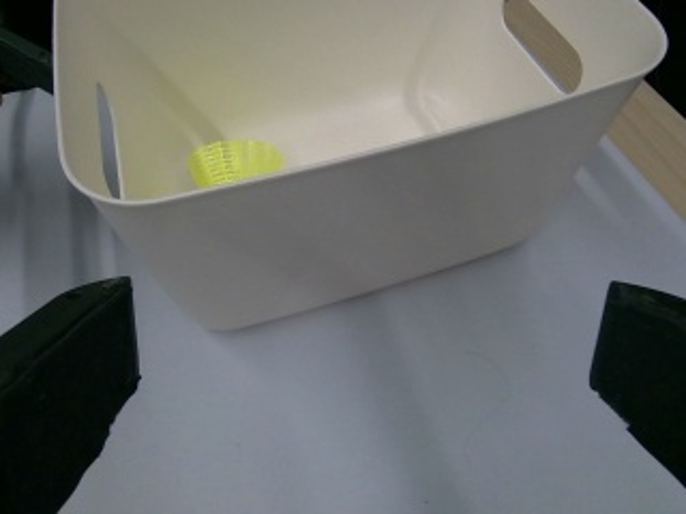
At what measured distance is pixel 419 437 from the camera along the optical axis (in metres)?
0.260

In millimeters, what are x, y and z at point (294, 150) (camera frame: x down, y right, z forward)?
(-83, -38, 361)

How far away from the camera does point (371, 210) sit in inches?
8.15

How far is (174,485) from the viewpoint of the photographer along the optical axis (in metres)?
0.245

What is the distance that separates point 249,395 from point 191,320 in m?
0.063

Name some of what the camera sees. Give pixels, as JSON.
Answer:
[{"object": "small yellow mesh cup", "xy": [234, 163]}]

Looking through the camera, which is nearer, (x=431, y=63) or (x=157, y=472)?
(x=157, y=472)

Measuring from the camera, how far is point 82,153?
184 millimetres

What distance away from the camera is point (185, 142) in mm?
343

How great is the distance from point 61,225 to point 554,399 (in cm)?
34.6

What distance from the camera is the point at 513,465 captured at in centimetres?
25.4

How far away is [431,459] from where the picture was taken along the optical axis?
25.5cm

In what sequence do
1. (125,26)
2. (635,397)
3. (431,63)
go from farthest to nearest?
(431,63)
(125,26)
(635,397)

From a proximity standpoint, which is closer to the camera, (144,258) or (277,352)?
(144,258)

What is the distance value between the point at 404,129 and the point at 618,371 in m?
0.318

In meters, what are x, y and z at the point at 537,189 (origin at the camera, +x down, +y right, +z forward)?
(-0.035, 0.101, 0.249)

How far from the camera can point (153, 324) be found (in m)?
0.291

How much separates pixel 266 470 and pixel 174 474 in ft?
0.165
